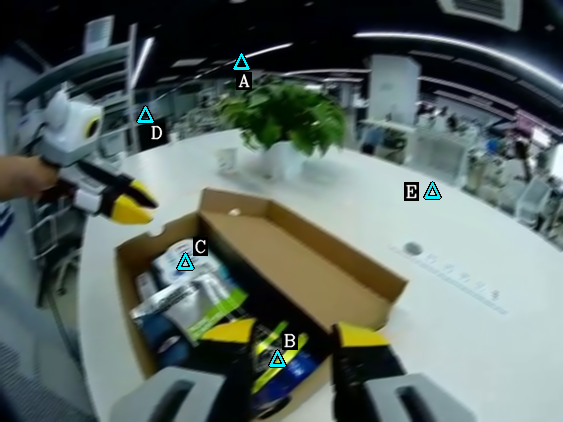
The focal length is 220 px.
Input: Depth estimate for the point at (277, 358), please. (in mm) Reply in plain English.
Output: About 152 mm.
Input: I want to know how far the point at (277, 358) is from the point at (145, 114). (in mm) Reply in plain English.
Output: Somewhere around 7272 mm.
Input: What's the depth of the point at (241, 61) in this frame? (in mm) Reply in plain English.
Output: 5514 mm or so.
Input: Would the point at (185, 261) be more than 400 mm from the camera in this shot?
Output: no
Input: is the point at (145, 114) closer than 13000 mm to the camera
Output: yes
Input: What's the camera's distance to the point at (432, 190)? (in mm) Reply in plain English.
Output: I'd say 648 mm.
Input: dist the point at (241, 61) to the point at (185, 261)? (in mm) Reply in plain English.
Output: Estimated: 7172 mm.
